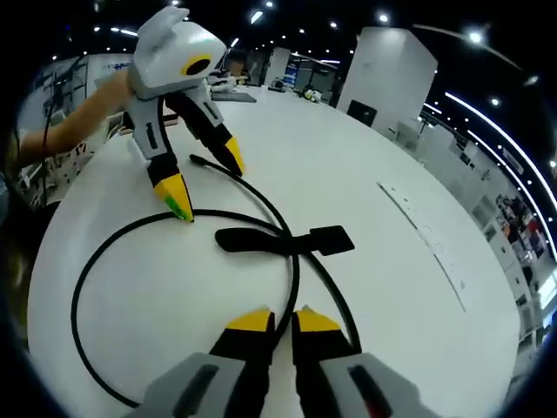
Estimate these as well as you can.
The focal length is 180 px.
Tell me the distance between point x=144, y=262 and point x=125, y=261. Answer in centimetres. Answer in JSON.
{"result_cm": 2.1}

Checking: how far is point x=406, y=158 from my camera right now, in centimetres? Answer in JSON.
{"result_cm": 60.6}

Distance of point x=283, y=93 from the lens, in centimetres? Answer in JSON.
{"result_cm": 118.9}

